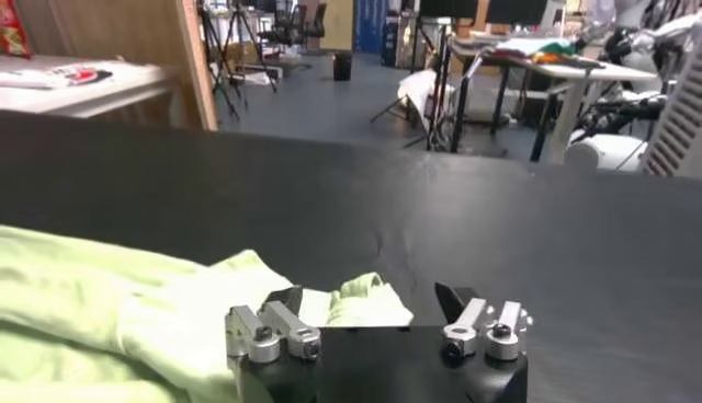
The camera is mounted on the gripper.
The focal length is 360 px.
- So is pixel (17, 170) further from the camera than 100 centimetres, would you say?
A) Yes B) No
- B
